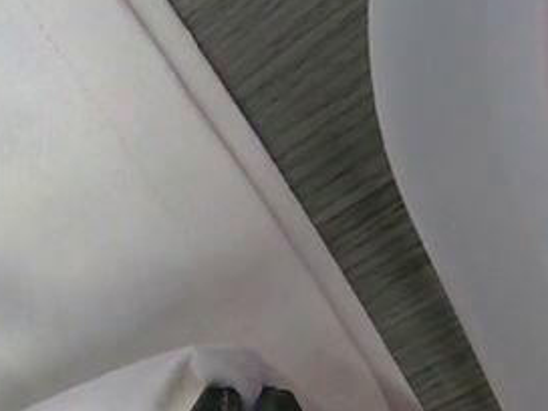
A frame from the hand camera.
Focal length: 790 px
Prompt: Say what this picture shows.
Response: The picture shows a close-up of white fabric pinched by a dark gripper, over a gray wood-grain surface with a smooth pale curved object on the right.

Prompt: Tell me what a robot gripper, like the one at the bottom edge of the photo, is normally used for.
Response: A gripper is normally used to grasp, hold and move objects.

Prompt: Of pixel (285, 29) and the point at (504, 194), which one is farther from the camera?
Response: pixel (285, 29)

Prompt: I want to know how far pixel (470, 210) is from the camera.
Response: 6.5 centimeters

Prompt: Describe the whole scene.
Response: A white cloth with a hemmed edge covers the left side of the view, and part of it is bunched up at the dark gripper tips at the bottom. A strip of gray-brown wood-grain surface runs diagonally beside it. On the right is a smooth, pale object with a curved edge.

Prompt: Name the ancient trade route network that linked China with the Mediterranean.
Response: The Silk Road

